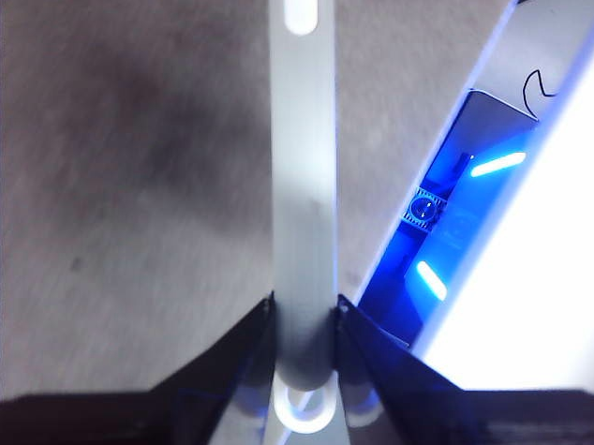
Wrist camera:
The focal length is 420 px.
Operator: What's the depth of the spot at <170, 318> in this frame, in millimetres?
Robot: about 249 millimetres
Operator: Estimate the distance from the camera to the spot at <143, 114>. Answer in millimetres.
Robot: about 239 millimetres
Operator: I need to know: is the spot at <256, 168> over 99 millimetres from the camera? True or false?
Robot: true
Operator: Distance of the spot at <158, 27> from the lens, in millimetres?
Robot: about 235 millimetres
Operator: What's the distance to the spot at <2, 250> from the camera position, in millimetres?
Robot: about 249 millimetres
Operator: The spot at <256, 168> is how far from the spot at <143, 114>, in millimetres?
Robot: about 69 millimetres
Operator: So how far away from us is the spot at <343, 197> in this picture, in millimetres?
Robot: about 239 millimetres
